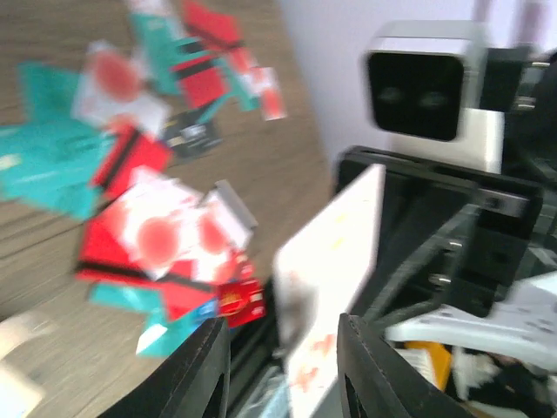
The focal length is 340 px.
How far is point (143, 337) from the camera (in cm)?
32.8
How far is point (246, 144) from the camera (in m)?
0.503
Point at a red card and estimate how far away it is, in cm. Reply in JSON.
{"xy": [240, 302], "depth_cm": 44.1}
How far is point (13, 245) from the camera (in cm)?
25.5
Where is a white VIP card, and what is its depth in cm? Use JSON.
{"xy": [110, 93], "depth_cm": 33.7}
